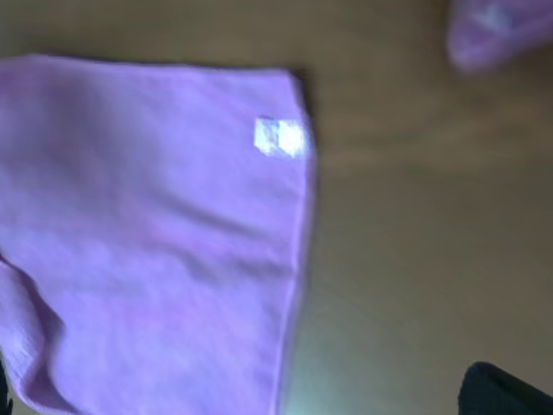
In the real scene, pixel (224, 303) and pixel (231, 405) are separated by 0.076 m, point to point.
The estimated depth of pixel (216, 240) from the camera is 0.356 m.
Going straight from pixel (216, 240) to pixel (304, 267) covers 0.069 m.
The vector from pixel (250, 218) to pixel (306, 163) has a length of 0.058 m.
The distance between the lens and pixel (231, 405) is 0.344 m.
